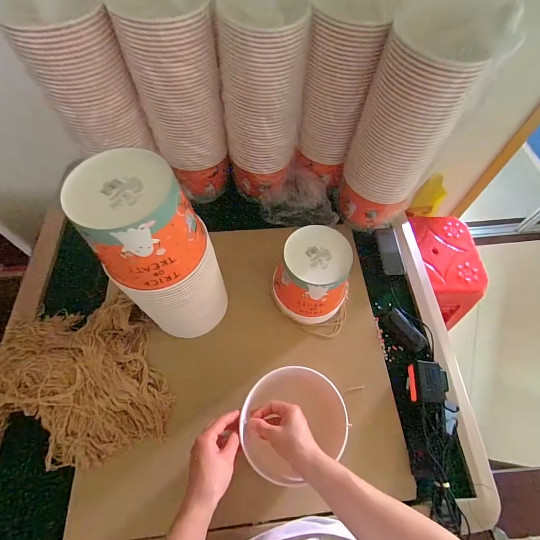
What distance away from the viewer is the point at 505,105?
1.049 meters

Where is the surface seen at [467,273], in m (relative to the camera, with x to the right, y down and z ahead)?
(0.619, 0.011, 0.943)

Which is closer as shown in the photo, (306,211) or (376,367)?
(376,367)

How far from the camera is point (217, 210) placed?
0.836 metres

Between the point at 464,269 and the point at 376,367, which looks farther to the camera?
the point at 464,269

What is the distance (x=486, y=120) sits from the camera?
1.131 metres

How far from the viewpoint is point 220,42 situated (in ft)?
1.764

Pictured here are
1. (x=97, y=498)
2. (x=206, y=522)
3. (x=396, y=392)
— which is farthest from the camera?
(x=396, y=392)

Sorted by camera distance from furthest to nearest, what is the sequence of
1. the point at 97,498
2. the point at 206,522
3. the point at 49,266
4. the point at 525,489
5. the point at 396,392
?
the point at 525,489
the point at 49,266
the point at 396,392
the point at 97,498
the point at 206,522

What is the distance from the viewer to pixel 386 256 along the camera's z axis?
740 mm

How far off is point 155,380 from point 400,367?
49.9cm

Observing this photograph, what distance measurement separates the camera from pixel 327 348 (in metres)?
0.663

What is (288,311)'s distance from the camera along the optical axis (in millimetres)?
681

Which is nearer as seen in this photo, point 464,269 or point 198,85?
point 198,85

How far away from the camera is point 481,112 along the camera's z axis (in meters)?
1.137

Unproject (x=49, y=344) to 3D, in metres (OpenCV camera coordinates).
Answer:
(-0.418, 0.141, 0.614)

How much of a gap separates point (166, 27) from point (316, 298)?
510 millimetres

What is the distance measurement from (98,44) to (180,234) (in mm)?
369

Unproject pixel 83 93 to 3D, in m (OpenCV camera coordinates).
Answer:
(-0.315, -0.300, 0.541)

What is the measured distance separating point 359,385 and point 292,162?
1.776 feet

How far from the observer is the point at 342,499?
38.9cm

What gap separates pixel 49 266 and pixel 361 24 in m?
0.798

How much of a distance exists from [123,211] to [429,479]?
0.651 metres
